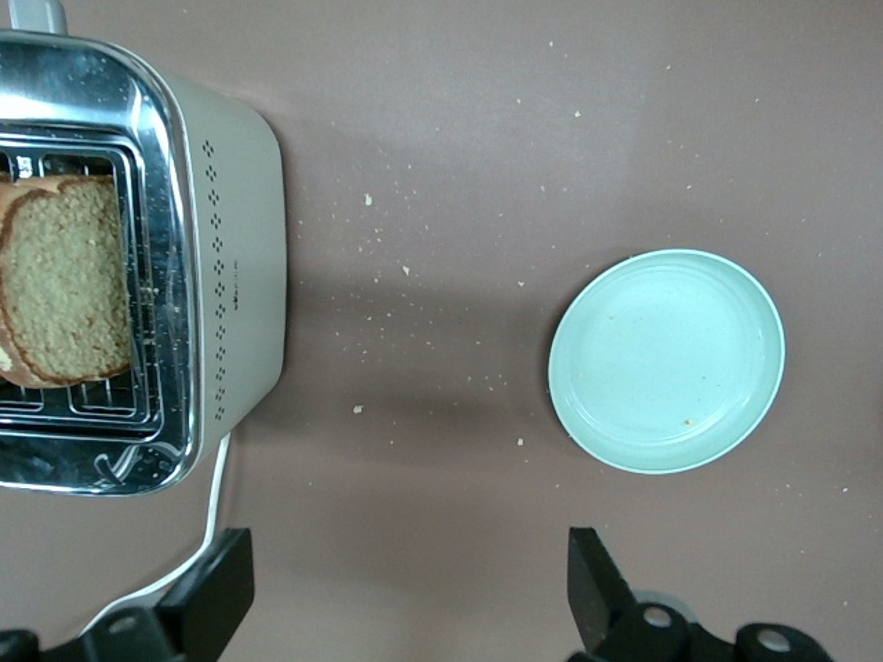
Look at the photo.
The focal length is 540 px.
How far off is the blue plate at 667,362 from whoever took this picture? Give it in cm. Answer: The estimated depth of the blue plate at 667,362 from the camera is 46.7 centimetres.
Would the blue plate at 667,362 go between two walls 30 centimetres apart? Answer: yes
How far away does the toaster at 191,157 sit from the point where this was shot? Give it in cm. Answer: The toaster at 191,157 lies at roughly 27.3 centimetres from the camera.
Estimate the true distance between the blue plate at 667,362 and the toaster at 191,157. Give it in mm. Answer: The distance from the blue plate at 667,362 to the toaster at 191,157 is 395 millimetres.
